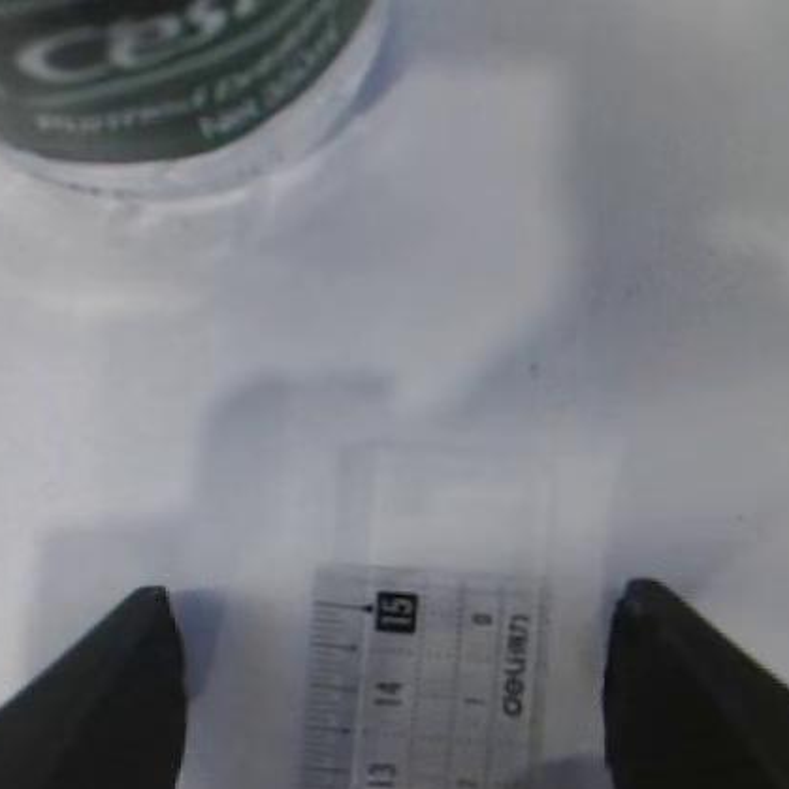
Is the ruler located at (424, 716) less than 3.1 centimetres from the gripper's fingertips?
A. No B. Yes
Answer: B. Yes
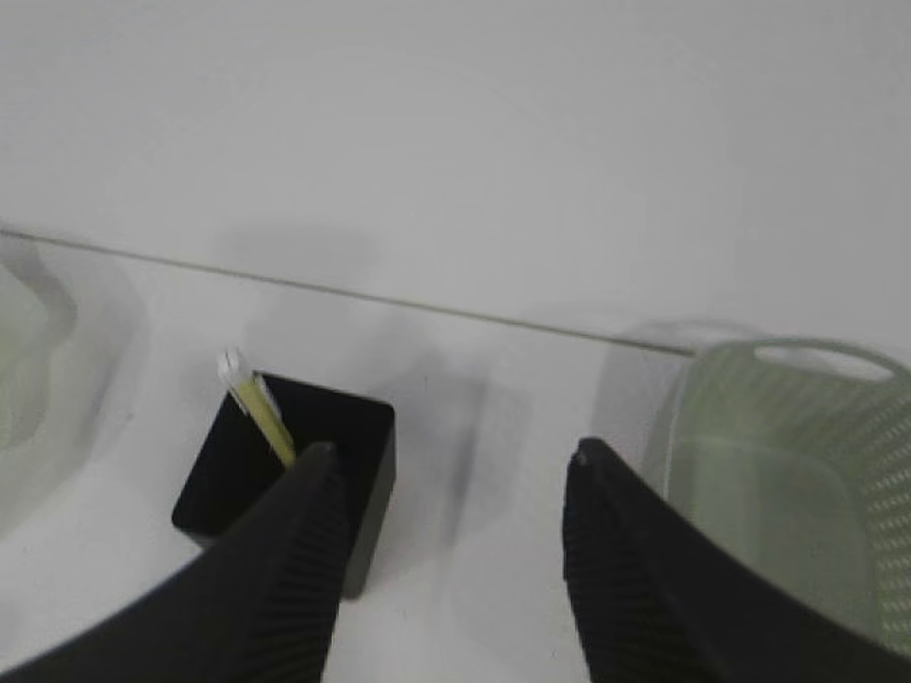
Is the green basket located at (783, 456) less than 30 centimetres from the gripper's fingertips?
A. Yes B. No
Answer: B. No
